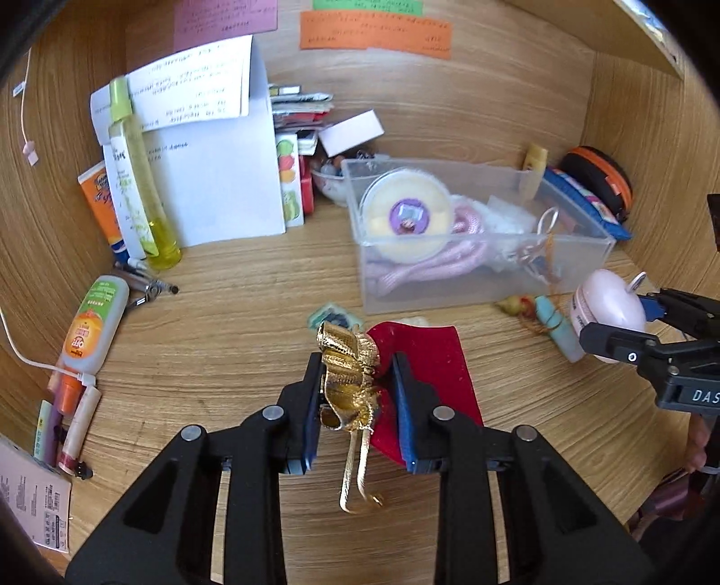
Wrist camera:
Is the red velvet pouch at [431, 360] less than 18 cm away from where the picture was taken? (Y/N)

Y.

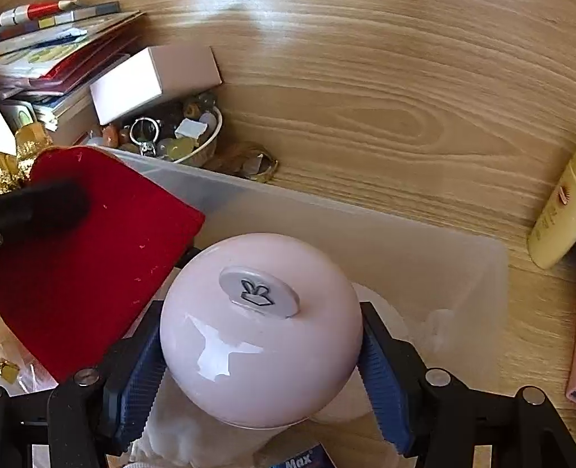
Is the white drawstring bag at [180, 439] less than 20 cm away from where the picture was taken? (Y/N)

Y.

